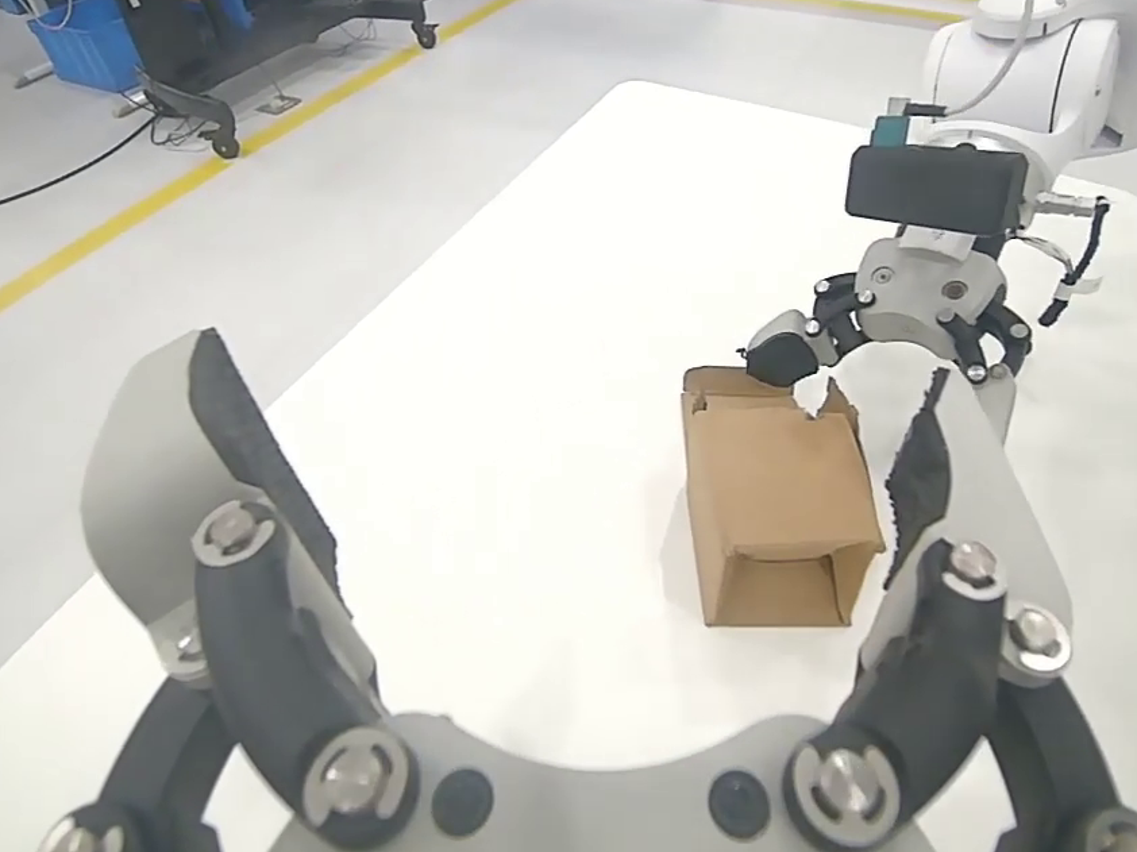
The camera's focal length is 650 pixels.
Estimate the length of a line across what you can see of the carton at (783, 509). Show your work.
Physical span ≈ 15.7 cm
Edge pixels: (762, 348), (799, 626)
Apparent span = √((799 - 762)² + (626 - 348)²) = 280 px
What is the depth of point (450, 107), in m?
2.143
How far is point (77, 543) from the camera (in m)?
1.035
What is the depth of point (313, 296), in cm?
147.3
